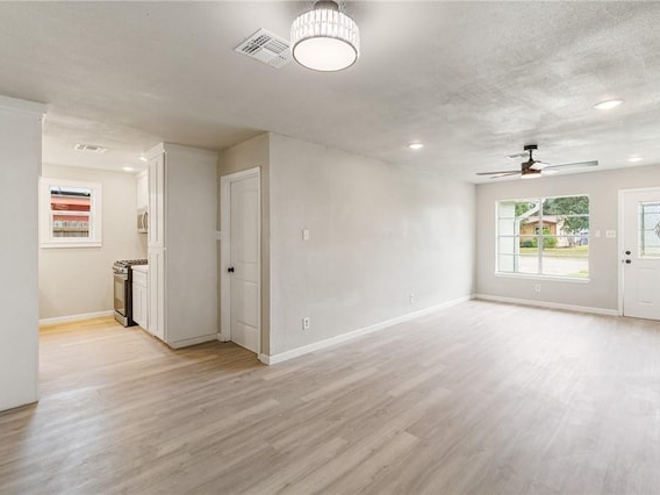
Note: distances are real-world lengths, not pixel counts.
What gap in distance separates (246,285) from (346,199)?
1737mm

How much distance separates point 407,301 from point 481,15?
14.8 feet

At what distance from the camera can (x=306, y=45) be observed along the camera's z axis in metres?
1.62

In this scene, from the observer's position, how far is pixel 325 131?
3821mm

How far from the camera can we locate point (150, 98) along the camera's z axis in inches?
115

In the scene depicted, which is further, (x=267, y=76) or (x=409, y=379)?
(x=409, y=379)

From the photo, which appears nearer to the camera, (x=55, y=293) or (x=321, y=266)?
(x=321, y=266)

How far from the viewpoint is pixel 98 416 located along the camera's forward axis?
284 cm

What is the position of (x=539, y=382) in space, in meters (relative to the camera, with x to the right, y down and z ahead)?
(2.02, 1.30, 3.24)

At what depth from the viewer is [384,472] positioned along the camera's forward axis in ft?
6.83

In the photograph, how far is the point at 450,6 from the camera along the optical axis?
1.69 metres

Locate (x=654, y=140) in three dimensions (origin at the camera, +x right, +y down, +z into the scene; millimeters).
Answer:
(3892, -1286, 3964)

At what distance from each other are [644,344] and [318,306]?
13.8 feet

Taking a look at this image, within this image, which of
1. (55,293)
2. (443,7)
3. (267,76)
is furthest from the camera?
(55,293)

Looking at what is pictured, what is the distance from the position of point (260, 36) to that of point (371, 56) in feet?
2.24

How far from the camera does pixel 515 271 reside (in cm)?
717

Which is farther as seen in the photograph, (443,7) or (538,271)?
(538,271)

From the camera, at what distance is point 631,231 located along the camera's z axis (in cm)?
564

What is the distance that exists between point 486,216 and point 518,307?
6.75 ft

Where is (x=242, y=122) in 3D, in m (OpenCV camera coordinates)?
(-0.88, -1.26, 3.55)

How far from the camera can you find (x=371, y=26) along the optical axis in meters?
1.86

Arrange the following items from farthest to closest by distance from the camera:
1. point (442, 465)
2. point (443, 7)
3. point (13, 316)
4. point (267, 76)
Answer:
point (13, 316), point (267, 76), point (442, 465), point (443, 7)

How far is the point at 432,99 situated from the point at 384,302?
3190mm
